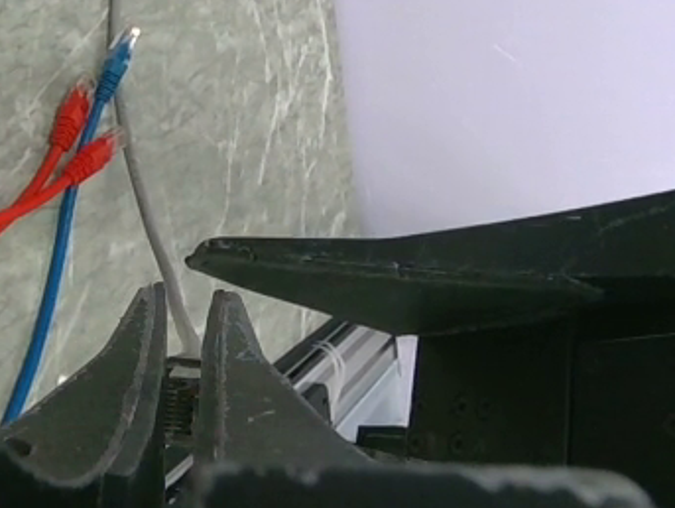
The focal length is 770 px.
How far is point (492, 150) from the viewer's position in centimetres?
74.7

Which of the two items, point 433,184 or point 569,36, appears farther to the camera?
point 433,184

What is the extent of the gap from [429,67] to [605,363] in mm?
604

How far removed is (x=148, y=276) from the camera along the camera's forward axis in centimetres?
45.5

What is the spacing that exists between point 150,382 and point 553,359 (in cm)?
12.2

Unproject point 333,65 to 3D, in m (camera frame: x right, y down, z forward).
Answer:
(-0.005, -0.175, 0.717)

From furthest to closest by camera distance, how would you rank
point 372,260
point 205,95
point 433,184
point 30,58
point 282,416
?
point 433,184 > point 205,95 > point 30,58 > point 372,260 > point 282,416

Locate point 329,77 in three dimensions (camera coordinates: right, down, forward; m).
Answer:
(-0.008, -0.162, 0.707)

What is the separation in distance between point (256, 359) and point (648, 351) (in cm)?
10.4

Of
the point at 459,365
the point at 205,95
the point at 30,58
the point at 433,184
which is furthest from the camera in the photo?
the point at 433,184

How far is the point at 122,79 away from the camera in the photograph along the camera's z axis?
43.2 cm

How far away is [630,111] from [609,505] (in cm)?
71.4

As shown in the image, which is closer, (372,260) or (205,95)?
(372,260)

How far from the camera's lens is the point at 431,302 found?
0.185m

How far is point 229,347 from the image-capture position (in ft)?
0.355

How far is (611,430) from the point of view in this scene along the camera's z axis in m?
0.176

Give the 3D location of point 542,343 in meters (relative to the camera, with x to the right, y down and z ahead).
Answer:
(0.048, 0.021, 0.194)

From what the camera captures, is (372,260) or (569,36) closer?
(372,260)

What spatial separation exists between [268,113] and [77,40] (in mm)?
218

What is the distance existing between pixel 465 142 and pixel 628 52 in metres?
0.158

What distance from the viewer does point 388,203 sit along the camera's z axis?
2.629 ft

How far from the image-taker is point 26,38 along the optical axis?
36.0 centimetres

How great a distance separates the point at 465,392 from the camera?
205 millimetres
